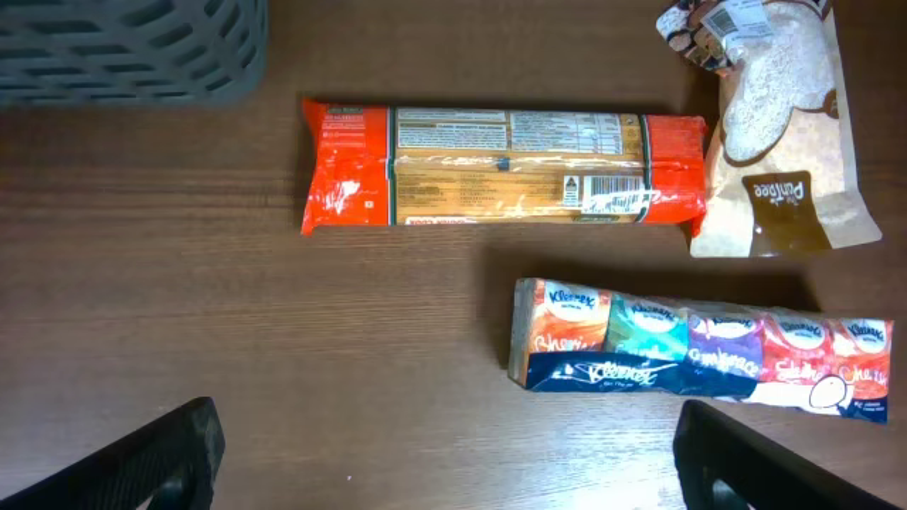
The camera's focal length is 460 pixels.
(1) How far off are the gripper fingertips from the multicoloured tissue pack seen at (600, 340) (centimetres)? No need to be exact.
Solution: The multicoloured tissue pack seen at (600, 340) is 22 cm away.
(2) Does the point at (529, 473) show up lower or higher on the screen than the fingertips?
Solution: In the image, the point at (529, 473) appears lower than the fingertips.
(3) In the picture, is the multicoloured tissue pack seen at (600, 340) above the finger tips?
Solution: Yes.
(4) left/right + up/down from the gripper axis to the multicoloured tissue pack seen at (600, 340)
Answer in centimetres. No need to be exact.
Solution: The sideways and vertical offset from the gripper's axis to the multicoloured tissue pack seen at (600, 340) is 9 cm to the right and 10 cm down.
